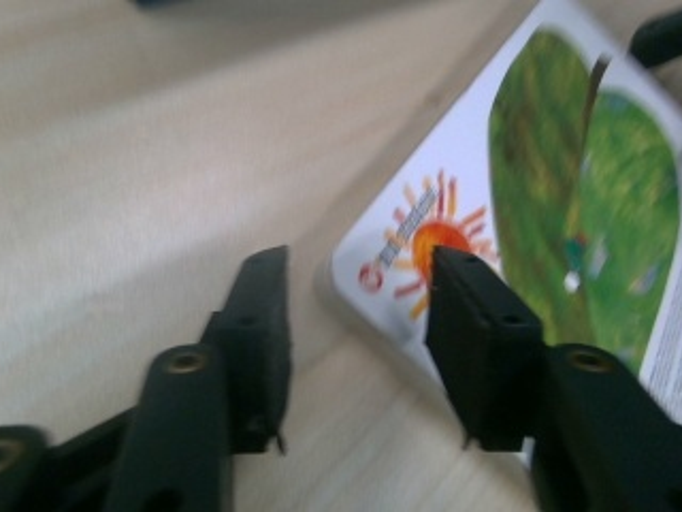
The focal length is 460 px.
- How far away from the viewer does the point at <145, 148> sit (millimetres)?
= 113
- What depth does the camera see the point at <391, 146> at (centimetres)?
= 15.0
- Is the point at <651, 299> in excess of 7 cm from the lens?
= Yes.
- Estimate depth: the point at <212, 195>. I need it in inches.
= 4.6
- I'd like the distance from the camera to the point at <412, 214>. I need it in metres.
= 0.138
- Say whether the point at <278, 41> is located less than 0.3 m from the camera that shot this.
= Yes.
